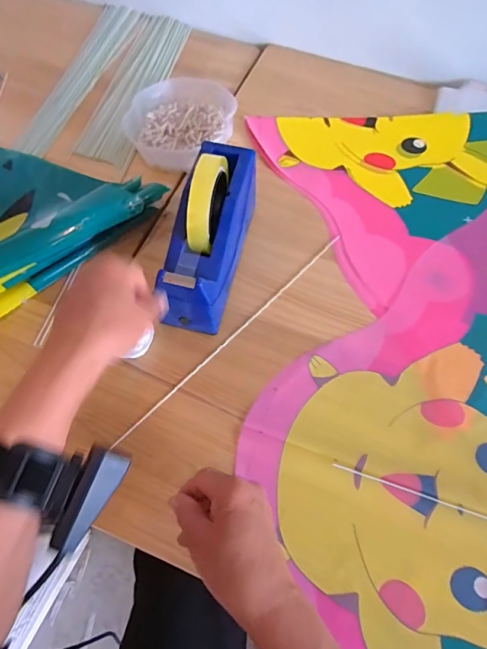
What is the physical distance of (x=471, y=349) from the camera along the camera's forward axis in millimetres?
461

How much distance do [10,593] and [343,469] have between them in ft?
0.943

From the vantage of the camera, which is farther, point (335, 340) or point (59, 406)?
point (335, 340)

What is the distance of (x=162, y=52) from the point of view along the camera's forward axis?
705 millimetres

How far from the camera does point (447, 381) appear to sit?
442 mm

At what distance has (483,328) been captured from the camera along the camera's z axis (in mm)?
470

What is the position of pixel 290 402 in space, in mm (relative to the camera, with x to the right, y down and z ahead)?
(50, 84, 430)

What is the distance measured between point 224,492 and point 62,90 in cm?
68.6

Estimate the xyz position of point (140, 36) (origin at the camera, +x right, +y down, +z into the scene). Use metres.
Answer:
(-0.184, -0.516, 0.719)

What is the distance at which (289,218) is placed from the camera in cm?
53.9

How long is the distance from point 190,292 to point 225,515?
7.88 inches

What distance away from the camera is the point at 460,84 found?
64.9 centimetres

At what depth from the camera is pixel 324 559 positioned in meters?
0.367

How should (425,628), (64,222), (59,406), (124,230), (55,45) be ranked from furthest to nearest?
(55,45) > (124,230) > (64,222) > (425,628) > (59,406)

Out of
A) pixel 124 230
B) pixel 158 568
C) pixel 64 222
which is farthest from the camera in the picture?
pixel 124 230

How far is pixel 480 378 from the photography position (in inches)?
17.69

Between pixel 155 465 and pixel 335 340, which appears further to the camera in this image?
pixel 335 340

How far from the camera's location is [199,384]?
43.6cm

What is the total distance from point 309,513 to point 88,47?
81.8 centimetres

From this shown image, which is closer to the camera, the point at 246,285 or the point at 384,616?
the point at 384,616

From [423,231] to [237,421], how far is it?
351 mm

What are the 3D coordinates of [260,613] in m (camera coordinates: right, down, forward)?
(0.011, 0.181, 0.252)

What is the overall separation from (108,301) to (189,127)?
1.383ft
